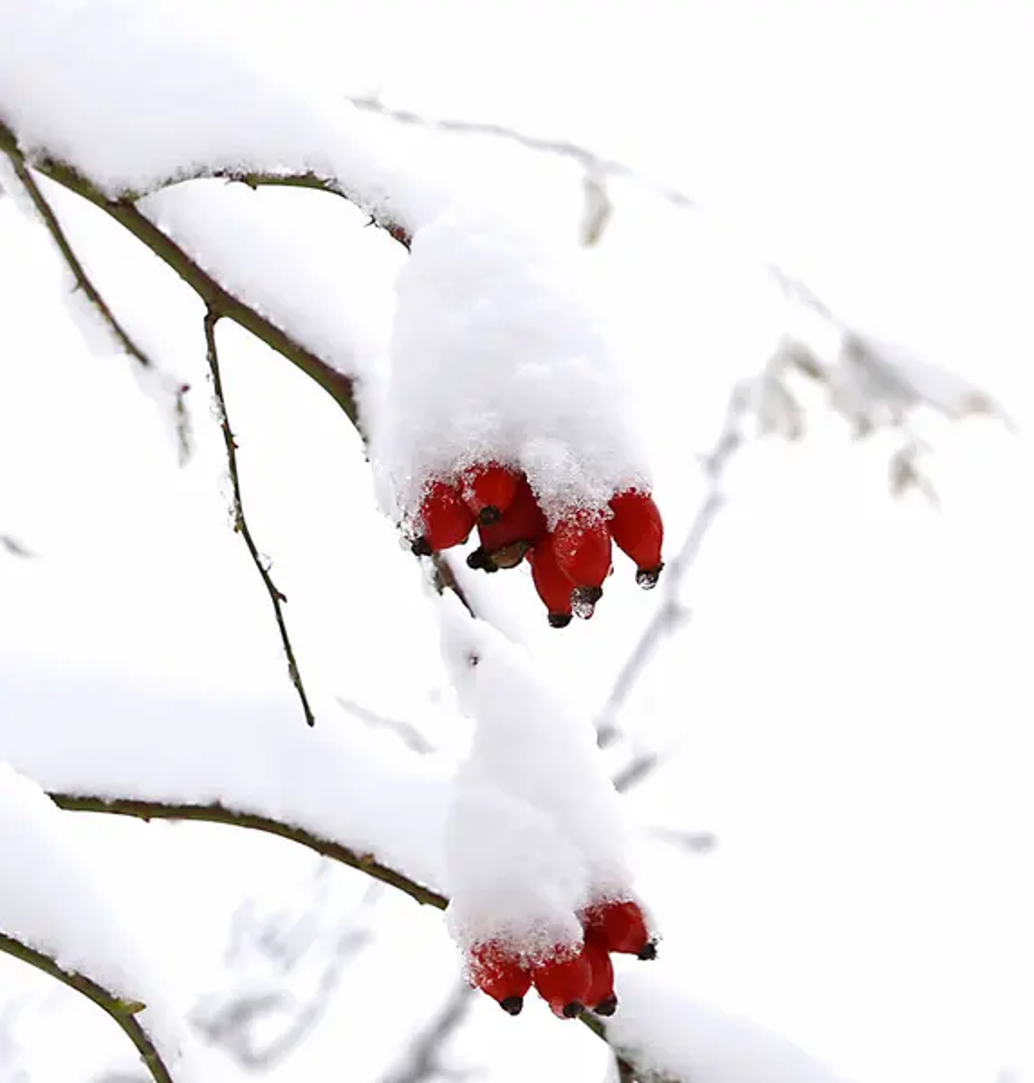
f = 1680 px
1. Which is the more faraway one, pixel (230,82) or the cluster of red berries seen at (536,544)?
Pixel (230,82)
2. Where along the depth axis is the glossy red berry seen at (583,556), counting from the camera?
Roughly 10.5 in
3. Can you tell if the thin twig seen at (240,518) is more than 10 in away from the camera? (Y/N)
Y
